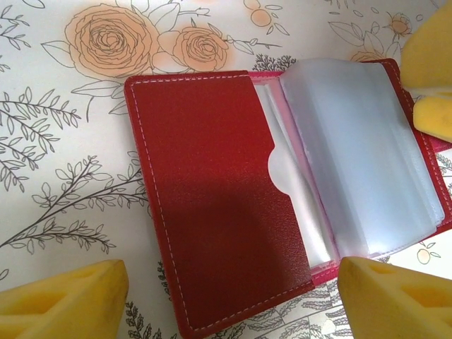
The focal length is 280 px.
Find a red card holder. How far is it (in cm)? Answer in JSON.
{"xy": [233, 251], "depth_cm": 10.8}
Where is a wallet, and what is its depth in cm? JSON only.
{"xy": [280, 174], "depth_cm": 12.3}
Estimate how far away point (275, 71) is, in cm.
14.1
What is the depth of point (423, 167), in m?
0.145
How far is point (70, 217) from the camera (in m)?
0.104
